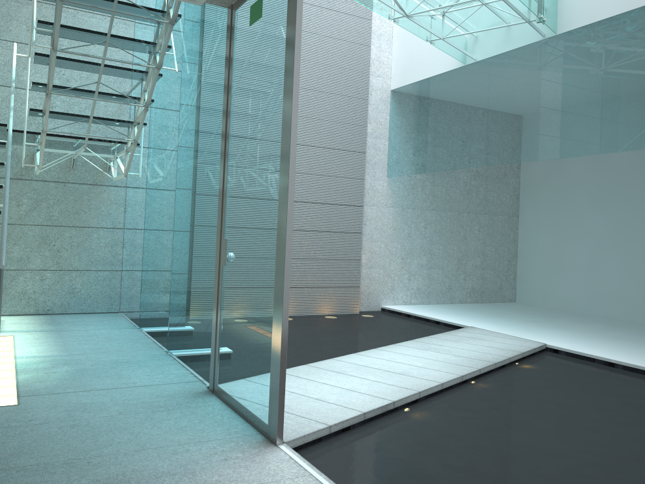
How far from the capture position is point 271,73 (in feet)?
8.27

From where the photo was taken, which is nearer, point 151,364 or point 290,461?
point 290,461

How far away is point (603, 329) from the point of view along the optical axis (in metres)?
5.91

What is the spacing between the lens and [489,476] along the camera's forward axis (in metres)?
2.27

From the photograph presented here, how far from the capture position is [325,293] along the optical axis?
21.2ft

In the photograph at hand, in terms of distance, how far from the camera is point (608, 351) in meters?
4.73

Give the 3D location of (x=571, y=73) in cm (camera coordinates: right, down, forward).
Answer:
(208, -141, 476)

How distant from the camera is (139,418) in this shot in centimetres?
257

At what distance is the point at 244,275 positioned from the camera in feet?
8.90

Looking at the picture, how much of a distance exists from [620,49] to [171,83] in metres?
3.41

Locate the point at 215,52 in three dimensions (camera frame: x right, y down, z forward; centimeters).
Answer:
(-61, -108, 323)

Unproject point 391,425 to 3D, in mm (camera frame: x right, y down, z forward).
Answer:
(333, 885, 2826)

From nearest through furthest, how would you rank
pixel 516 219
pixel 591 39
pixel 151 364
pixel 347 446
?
pixel 347 446
pixel 151 364
pixel 591 39
pixel 516 219

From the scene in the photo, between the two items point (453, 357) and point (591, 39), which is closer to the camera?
point (453, 357)

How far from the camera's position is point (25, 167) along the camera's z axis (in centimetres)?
511

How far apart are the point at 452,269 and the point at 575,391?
400 cm

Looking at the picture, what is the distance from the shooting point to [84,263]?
5.39 meters

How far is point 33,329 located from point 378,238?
3.91 meters

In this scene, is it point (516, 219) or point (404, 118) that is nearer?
point (404, 118)

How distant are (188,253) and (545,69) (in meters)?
3.50

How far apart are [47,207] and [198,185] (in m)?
2.50

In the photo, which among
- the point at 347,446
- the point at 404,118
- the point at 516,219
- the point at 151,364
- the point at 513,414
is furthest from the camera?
the point at 516,219

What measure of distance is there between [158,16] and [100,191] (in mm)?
2419
